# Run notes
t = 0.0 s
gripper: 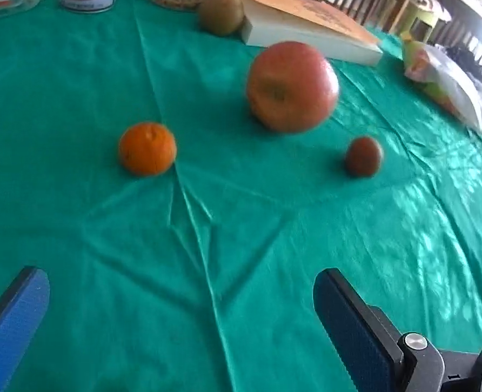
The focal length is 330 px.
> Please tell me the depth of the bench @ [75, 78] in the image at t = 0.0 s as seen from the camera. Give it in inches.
9 inches.
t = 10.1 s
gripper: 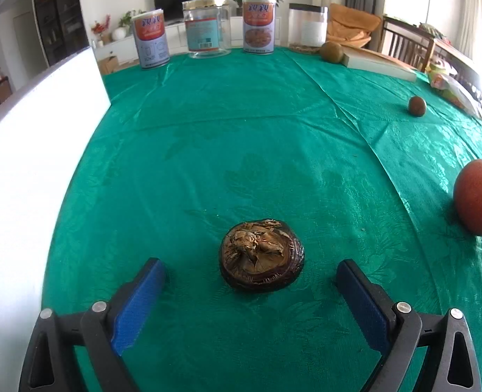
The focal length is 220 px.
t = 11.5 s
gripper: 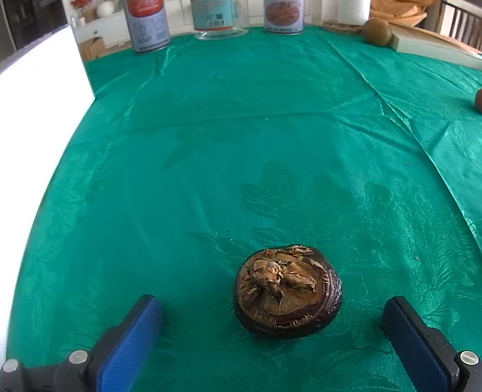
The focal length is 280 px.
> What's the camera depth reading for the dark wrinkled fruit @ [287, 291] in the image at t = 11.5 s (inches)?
4 inches.
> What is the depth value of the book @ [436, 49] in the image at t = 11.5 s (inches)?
12 inches.
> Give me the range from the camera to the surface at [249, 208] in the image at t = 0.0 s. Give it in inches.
8 inches.
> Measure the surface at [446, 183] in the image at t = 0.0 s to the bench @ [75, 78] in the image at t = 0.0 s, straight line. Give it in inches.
14 inches.
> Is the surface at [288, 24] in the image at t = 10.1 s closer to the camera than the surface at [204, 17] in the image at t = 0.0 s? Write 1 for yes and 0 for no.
0
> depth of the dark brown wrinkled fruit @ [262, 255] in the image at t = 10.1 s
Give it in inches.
4 inches.
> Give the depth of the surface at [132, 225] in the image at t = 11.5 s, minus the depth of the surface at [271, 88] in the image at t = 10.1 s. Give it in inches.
-4 inches.
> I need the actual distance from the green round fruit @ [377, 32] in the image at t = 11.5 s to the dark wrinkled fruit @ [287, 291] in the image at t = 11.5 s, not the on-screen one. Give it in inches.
16 inches.
